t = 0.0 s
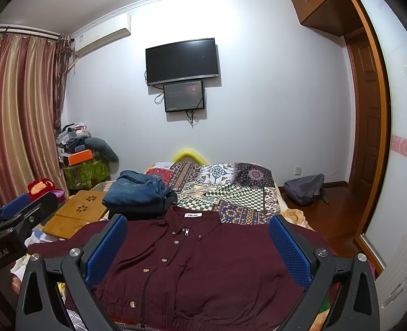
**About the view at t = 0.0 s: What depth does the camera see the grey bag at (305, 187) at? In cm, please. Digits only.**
143

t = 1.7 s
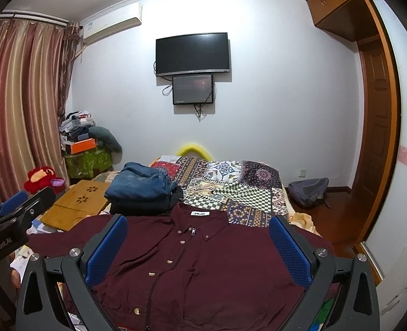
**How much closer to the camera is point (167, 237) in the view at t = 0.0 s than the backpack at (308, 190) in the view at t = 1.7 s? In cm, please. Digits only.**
91

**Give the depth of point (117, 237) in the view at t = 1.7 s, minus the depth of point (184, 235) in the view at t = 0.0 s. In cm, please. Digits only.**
-40

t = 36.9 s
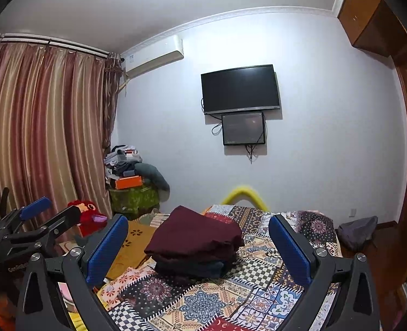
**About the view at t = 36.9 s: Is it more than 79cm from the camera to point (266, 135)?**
yes

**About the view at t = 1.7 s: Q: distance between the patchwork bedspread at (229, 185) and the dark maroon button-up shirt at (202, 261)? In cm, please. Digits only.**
47

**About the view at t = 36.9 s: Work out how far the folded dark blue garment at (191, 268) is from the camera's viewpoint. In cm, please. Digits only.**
44

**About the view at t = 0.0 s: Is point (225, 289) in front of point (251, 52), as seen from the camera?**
yes

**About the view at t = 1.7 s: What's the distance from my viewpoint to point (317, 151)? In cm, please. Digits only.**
157

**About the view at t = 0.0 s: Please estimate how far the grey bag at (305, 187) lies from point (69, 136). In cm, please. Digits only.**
261

